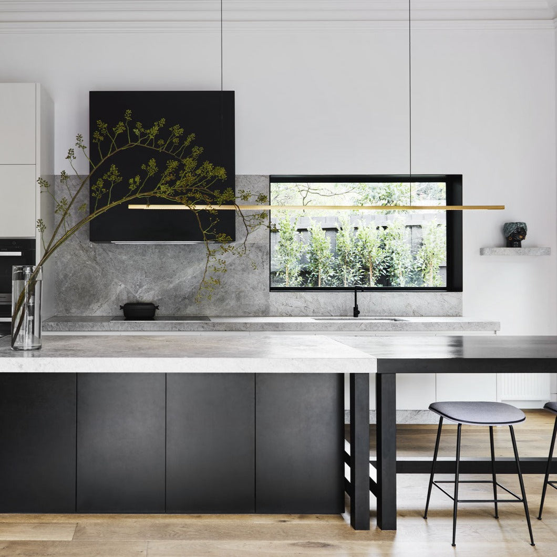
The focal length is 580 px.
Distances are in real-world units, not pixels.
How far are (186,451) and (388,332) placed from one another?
6.82 feet

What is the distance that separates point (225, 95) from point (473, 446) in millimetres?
3196

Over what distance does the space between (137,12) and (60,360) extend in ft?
11.8

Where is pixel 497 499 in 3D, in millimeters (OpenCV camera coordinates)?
(1092, 1100, 2869)

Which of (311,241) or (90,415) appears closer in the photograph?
(90,415)

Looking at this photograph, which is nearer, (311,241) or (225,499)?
(225,499)

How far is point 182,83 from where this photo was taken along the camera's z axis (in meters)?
4.94

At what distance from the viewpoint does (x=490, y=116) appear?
5.02 metres

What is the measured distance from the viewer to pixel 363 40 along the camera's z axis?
16.3 feet

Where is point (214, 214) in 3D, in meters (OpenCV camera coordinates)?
(-0.47, -0.47, 4.28)

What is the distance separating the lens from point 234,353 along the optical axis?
8.07 feet

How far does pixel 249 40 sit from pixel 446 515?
13.1ft

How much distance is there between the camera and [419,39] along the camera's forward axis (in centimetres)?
500

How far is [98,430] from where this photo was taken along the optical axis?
2.72 metres

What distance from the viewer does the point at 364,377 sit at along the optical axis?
101 inches

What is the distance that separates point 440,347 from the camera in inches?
109

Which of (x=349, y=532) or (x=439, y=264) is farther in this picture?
(x=439, y=264)

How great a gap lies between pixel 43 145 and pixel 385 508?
3720mm

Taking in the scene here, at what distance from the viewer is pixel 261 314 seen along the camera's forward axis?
5.02 m

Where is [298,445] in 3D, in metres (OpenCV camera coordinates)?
(0.10, 0.79, 2.74)

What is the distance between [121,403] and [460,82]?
3.99 m
